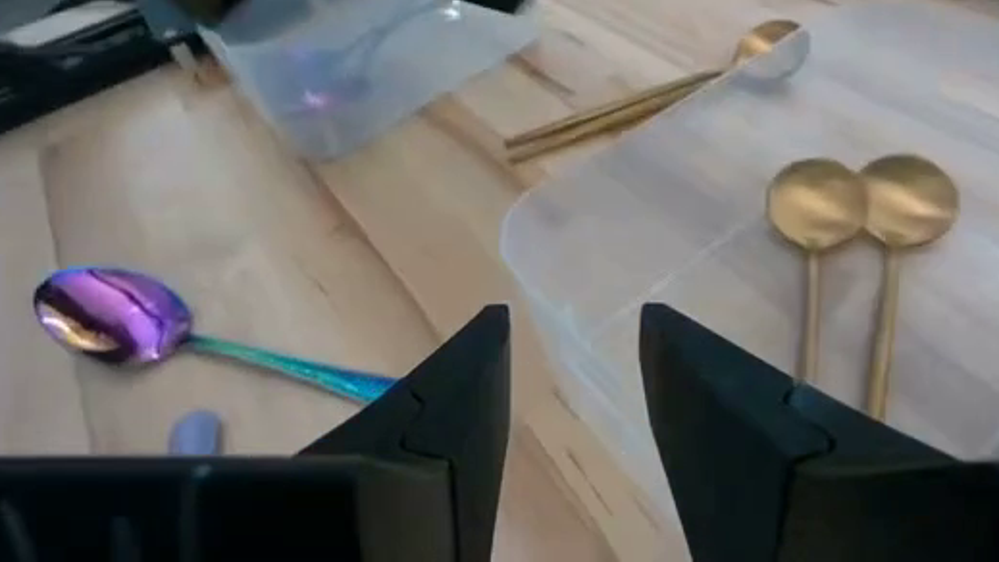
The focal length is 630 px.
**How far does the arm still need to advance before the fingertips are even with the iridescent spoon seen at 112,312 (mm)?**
138

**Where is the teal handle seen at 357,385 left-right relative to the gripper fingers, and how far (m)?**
left by 0.078

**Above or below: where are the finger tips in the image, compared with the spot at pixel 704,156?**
Below

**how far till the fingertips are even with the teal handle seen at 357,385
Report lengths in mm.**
113

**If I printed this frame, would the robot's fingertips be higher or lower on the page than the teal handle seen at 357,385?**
Higher

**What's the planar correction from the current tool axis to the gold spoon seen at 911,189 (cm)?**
right by 14.5; down by 2.1

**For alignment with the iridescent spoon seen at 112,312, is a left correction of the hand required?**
Yes

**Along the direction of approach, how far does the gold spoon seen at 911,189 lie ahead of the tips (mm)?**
144

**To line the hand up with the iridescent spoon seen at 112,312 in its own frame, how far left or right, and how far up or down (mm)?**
left by 187; down by 75

